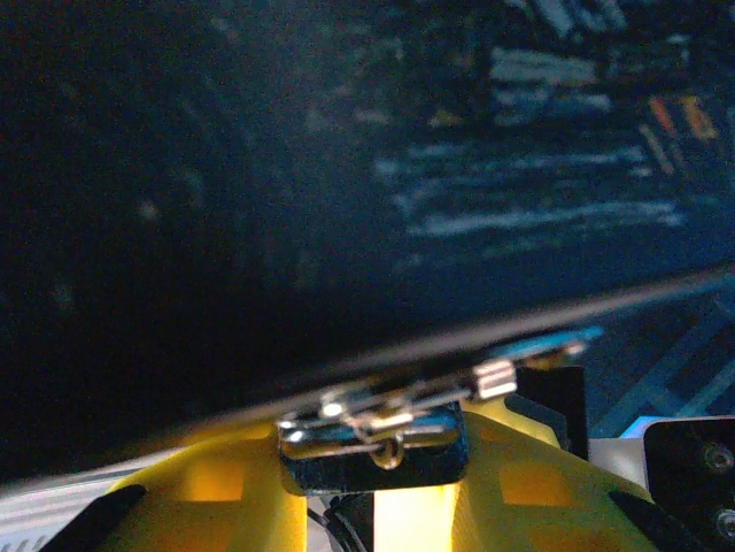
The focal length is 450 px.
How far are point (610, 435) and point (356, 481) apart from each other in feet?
2.22

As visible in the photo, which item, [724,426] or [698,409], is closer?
[724,426]

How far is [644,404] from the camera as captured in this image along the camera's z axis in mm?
608

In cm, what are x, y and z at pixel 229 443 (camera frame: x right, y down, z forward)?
(-2.3, 2.8, 7.5)

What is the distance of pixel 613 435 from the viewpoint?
0.62 metres

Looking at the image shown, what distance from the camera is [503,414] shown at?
132mm

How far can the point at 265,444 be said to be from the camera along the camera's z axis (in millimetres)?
75

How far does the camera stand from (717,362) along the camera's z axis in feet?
1.87

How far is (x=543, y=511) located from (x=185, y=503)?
0.156ft

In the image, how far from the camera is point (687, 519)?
136 mm

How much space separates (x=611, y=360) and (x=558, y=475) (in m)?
0.66

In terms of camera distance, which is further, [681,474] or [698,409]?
[698,409]

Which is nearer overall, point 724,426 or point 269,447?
point 269,447

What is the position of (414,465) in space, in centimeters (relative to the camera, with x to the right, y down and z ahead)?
(0.8, 3.2, 7.5)

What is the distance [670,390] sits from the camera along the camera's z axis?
59.4 centimetres

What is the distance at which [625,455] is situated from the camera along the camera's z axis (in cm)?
16.0

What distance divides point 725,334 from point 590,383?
177mm

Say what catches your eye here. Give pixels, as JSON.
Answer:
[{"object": "padlock", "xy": [373, 443]}]
